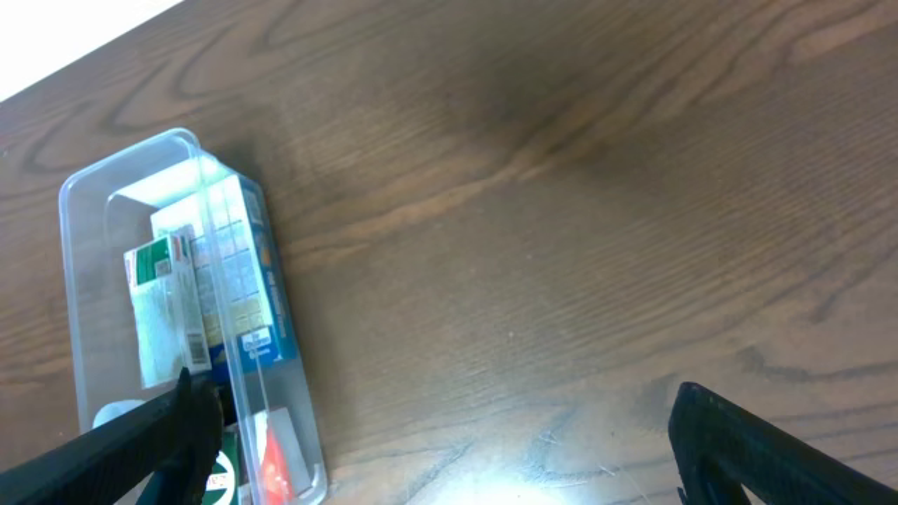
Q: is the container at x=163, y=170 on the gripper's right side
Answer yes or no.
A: No
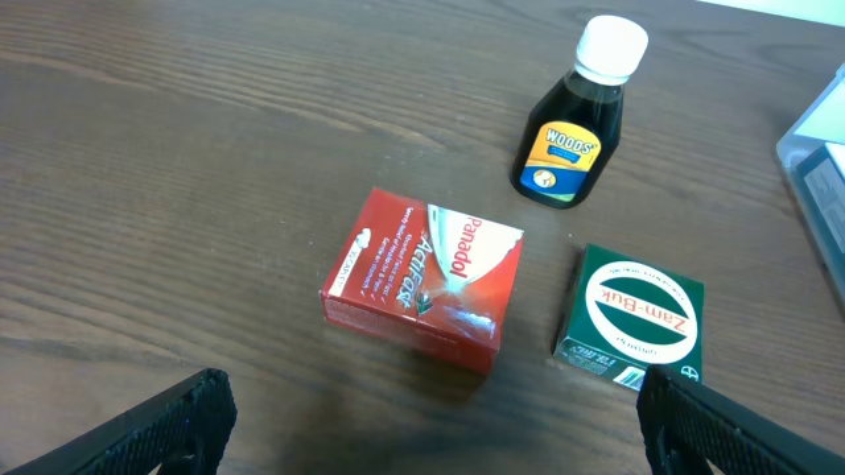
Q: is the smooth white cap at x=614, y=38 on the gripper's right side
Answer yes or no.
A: Yes
